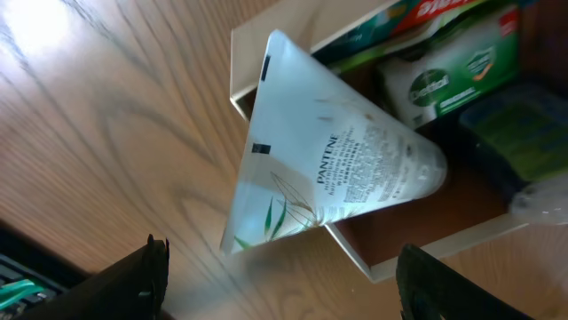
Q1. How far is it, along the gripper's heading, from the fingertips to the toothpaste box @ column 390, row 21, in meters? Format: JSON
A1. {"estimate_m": 0.124}

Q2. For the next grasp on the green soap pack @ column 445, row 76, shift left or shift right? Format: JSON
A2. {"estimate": "right"}

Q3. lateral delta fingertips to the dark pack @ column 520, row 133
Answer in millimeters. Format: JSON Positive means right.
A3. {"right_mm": 157}

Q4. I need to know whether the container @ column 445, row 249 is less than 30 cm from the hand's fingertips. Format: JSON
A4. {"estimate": true}

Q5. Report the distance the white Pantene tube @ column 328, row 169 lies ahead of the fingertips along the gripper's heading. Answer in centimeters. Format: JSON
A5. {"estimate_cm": 3.4}

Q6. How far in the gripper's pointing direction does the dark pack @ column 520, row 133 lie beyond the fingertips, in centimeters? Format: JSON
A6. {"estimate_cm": 10.8}

